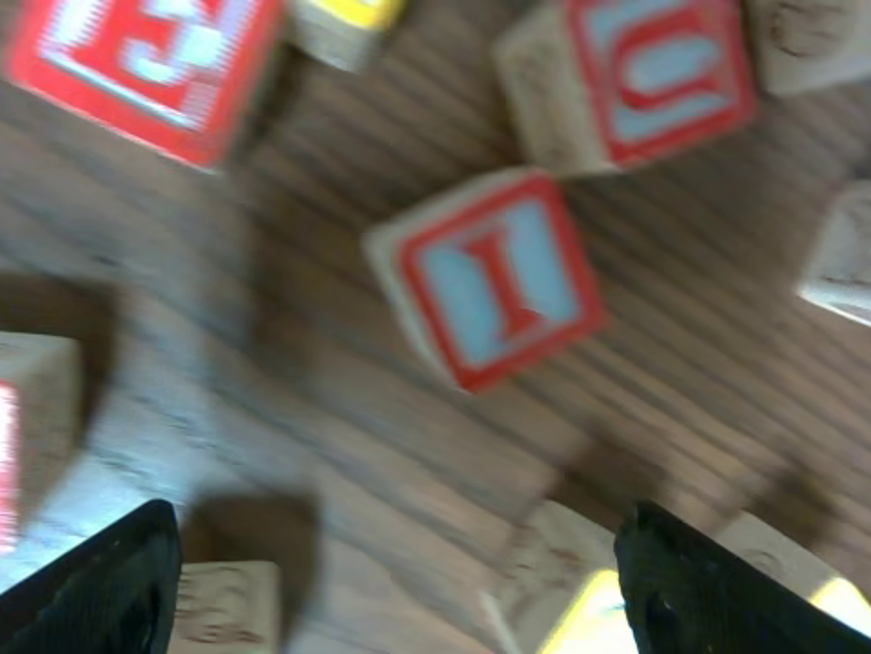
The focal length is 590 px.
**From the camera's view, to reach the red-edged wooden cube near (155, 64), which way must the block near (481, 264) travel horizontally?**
left

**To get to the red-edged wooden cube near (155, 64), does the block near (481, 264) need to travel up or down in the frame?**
up

